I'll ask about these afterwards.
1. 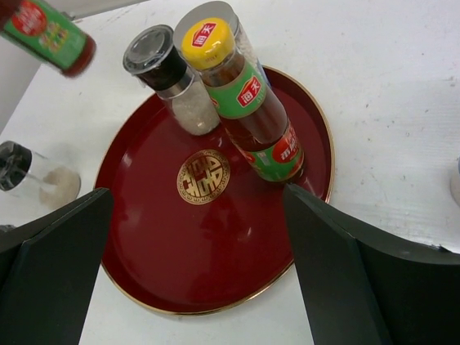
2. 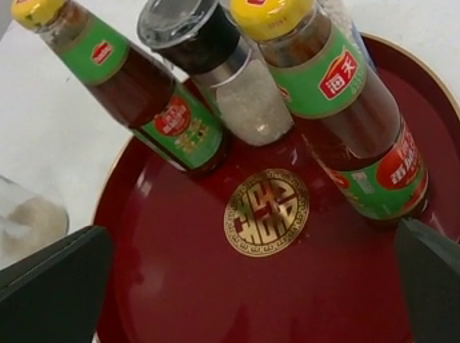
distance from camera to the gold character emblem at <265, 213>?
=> Approx. 38.6 centimetres.
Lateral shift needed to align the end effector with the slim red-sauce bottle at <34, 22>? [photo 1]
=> Left: 15.0 centimetres.
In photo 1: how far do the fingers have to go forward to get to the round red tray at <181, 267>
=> Approx. 4.4 centimetres.
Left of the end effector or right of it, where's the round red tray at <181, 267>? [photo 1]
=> Left.
